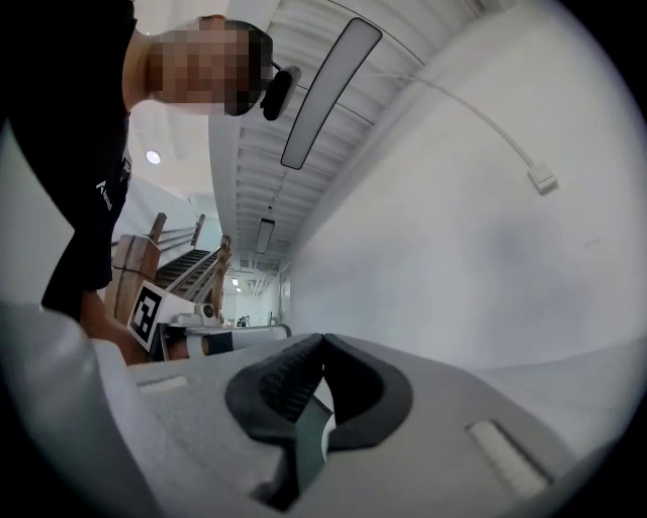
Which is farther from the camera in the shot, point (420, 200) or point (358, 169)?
point (358, 169)

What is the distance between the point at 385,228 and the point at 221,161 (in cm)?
185.6

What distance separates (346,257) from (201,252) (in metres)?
4.897

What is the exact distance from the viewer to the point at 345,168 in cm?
172.0

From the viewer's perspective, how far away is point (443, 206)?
0.665 m

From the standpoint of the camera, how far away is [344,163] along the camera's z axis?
1755mm

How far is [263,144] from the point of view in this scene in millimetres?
1447

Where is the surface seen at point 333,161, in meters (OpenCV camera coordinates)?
(0.114, -1.216, 1.739)

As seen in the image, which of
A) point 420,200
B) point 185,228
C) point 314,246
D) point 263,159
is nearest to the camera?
point 420,200

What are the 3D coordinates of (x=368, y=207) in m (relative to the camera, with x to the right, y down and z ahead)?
(0.376, -0.422, 1.232)

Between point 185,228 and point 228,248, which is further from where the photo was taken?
point 185,228

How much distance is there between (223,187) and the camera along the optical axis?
1.722m

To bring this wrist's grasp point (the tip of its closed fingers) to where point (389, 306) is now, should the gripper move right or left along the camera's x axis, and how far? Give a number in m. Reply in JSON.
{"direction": "right", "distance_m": 0.422}

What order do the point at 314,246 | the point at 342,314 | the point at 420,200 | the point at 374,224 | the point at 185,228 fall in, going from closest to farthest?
1. the point at 420,200
2. the point at 374,224
3. the point at 342,314
4. the point at 314,246
5. the point at 185,228

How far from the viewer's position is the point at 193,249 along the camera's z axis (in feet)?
13.381

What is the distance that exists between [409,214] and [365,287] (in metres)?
0.608

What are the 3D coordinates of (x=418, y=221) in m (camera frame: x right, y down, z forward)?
(0.552, -0.215, 0.803)

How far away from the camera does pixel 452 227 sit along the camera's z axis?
61.7cm

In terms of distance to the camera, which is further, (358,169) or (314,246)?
(314,246)

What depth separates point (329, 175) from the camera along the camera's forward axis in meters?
1.945

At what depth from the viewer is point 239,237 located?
10.656 feet

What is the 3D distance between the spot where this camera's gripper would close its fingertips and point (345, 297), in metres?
1.291

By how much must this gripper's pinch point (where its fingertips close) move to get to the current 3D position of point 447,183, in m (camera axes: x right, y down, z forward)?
(0.671, -0.452, 0.535)

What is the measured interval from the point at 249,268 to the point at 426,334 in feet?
16.275

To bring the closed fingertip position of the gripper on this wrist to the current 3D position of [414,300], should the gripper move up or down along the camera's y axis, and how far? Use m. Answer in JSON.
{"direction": "down", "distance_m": 0.185}

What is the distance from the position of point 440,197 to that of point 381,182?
21.33 inches

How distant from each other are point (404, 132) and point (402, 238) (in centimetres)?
86.2
